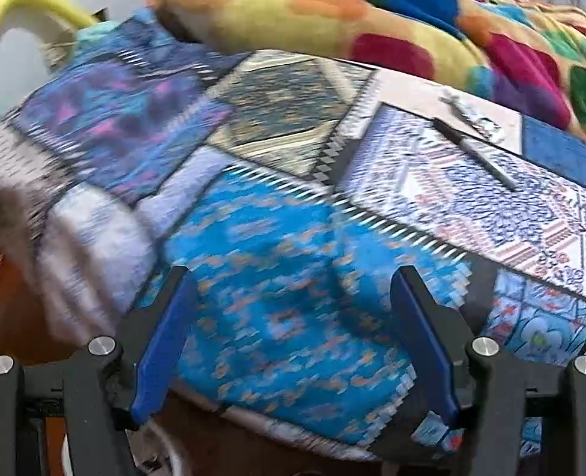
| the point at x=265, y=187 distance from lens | 34.3 centimeters |
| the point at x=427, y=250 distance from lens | 30.6 centimeters |
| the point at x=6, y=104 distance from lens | 81.4 centimeters |
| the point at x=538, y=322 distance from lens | 26.5 centimeters |
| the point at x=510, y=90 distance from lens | 46.6 centimeters |
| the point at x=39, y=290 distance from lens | 31.7 centimeters |
